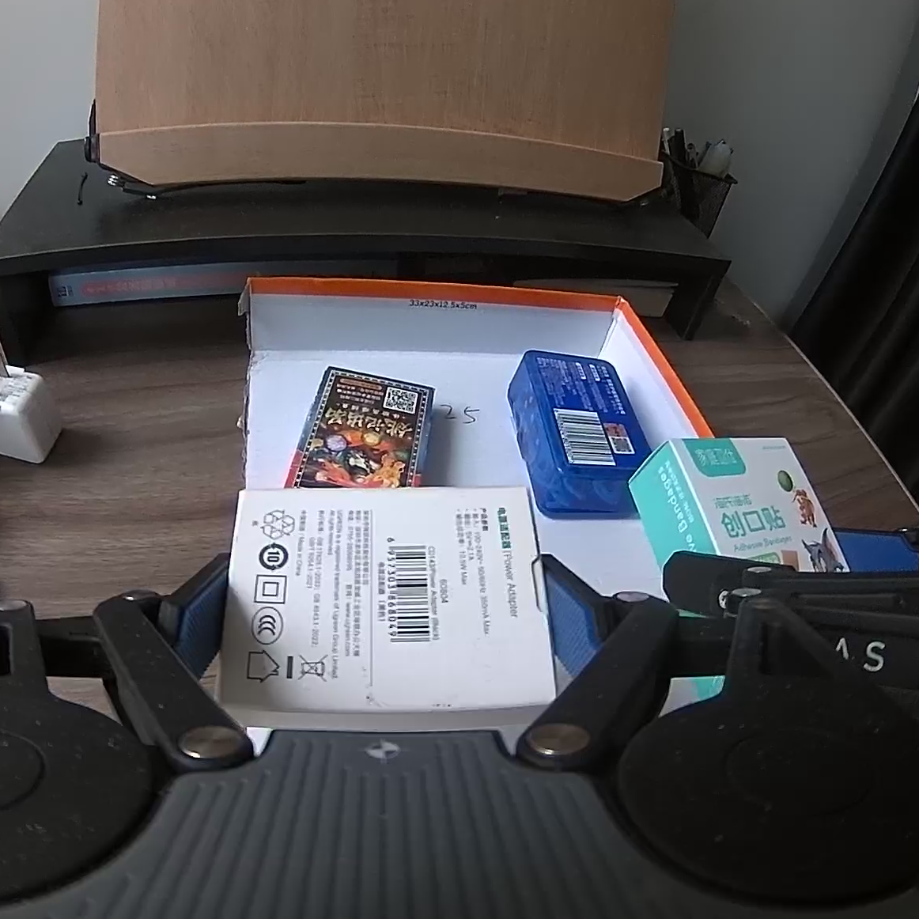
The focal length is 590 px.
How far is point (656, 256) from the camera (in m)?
0.352
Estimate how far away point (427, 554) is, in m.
0.133
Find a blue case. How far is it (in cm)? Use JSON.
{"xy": [580, 436], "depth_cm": 27.2}
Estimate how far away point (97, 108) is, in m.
0.280
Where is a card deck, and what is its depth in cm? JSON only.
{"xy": [366, 429], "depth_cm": 27.7}
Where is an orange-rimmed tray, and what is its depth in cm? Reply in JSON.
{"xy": [659, 357], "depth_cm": 30.6}
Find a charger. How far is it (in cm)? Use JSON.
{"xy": [14, 413], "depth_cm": 23.4}
